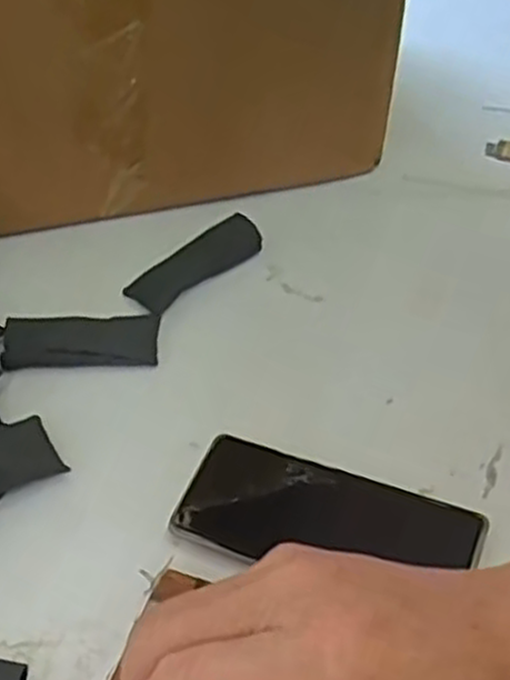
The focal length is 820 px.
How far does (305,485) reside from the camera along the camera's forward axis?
471 mm

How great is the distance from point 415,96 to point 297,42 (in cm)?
10.9

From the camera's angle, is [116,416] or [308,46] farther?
[308,46]

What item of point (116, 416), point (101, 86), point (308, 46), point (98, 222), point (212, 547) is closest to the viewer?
point (212, 547)

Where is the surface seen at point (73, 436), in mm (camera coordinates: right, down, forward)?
(-112, 60, 496)

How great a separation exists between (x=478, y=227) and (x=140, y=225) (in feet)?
0.854

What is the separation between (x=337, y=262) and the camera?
0.630m

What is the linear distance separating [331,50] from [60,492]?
1.504ft

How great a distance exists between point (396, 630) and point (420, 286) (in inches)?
18.10

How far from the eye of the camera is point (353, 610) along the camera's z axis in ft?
0.605

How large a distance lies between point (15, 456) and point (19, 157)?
243mm

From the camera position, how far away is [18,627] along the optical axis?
1.365 ft

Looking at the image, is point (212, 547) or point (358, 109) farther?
point (358, 109)

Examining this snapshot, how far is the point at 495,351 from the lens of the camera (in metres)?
0.562

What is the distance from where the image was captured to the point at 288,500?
1.529 feet

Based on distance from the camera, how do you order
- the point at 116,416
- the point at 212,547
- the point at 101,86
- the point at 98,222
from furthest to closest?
the point at 98,222 → the point at 101,86 → the point at 116,416 → the point at 212,547

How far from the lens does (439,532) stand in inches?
17.68

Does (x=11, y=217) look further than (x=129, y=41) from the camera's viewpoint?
Yes

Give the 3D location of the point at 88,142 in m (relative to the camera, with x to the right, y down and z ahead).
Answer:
(-0.122, -0.141, 0.613)

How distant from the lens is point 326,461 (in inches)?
18.92

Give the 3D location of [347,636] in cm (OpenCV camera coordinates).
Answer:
(2.0, 6.5, 17.6)

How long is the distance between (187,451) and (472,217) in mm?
316

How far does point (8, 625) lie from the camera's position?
0.417 m
